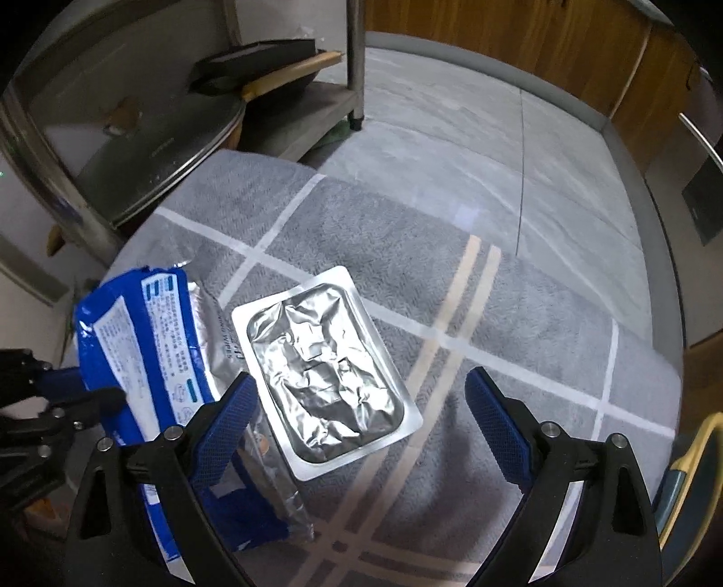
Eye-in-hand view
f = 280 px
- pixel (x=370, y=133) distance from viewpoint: 57.5 cm
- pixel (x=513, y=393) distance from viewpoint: 12.9 cm
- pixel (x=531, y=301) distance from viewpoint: 14.8 cm
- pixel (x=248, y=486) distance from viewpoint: 9.5 cm
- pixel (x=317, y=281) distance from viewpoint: 15.1 cm
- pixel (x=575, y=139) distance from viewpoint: 67.2 cm
